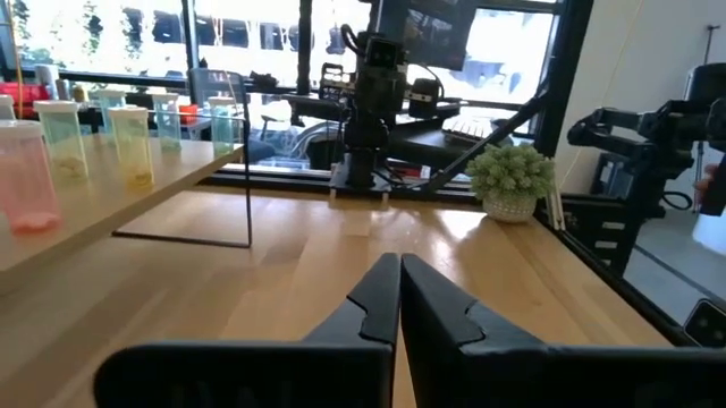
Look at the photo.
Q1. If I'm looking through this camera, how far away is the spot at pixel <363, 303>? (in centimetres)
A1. 7.2 centimetres.

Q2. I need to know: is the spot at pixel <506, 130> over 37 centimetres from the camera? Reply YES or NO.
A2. YES.

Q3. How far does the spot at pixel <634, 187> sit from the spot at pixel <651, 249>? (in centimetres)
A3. 277.4 centimetres.

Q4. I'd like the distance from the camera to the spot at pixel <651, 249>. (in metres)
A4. 2.927 metres.

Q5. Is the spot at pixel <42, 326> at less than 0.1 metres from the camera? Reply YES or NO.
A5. NO.

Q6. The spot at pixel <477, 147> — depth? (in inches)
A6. 30.0 inches.

